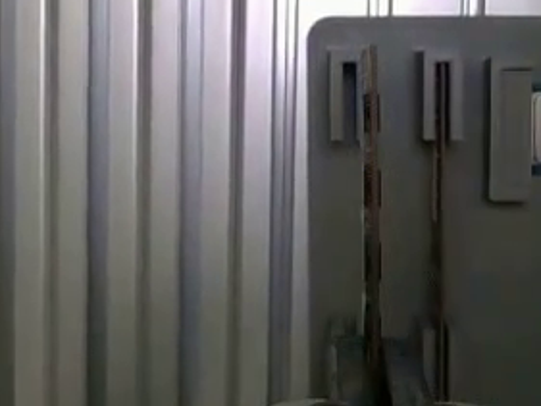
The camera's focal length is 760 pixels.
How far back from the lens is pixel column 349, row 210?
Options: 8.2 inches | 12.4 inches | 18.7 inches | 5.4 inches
12.4 inches
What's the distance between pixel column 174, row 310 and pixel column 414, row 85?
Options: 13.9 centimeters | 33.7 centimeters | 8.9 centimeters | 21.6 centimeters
13.9 centimeters
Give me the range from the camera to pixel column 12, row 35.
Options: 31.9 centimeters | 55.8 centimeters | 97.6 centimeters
31.9 centimeters
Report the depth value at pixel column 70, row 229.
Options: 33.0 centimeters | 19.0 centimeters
33.0 centimeters
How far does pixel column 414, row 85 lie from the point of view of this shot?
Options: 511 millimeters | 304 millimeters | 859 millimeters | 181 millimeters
304 millimeters
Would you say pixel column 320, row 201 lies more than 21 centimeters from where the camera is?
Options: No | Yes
Yes
